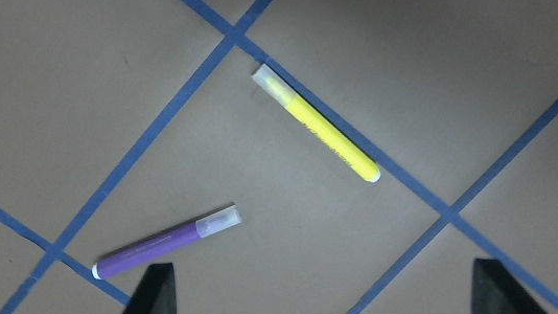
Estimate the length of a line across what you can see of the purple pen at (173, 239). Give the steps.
Actual span ~ 13.3 cm
Opposite edges: (92, 273), (238, 212)
Span in the image = sqrt((238 - 92)**2 + (273 - 212)**2) = 158 px
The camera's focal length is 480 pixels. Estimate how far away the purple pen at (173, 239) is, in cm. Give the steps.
Distance = focal length * actual span / span in the image = 480 * 13.3 / 158 = 40.4 cm
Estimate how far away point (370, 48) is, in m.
0.366
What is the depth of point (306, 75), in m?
0.369
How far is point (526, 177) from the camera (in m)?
0.402
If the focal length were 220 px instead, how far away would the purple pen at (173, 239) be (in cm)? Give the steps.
Distance = focal length * actual span / span in the image = 220 * 13.3 / 158 = 18.5 cm
